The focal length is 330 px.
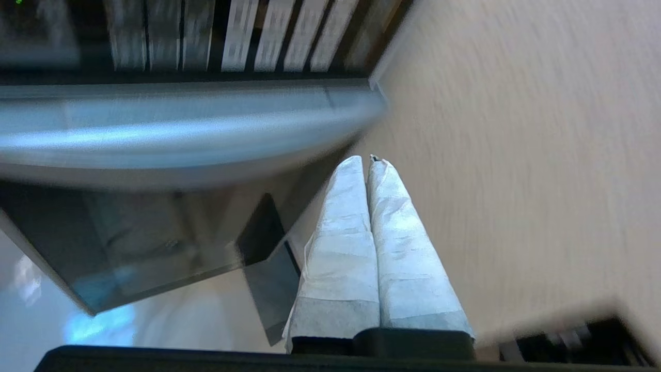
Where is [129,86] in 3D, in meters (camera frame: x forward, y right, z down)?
(0.186, -0.114, -0.057)

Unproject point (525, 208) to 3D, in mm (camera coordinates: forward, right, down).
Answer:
(226, 132, 14)

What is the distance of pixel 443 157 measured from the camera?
26.8 centimetres

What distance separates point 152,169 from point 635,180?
26.8 cm

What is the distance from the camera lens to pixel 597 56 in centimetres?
17.9

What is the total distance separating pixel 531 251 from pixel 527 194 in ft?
0.14

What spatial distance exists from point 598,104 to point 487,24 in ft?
0.28

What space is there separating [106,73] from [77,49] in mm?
18

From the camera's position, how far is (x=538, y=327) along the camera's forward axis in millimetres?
242

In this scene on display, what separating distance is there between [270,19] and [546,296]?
10.25 inches

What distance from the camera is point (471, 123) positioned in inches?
9.57

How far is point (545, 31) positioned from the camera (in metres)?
0.20

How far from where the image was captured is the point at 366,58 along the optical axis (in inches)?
10.90

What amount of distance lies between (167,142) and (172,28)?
0.06m

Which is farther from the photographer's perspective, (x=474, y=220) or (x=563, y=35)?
(x=474, y=220)

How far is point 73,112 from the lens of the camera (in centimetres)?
16.7

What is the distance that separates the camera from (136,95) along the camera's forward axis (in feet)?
0.61

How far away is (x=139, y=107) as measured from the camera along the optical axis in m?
0.18

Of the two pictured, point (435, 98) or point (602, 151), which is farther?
point (435, 98)

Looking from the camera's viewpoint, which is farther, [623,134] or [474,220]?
[474,220]

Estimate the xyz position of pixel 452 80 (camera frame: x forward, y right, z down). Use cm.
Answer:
(24.7, 8.9, -8.0)
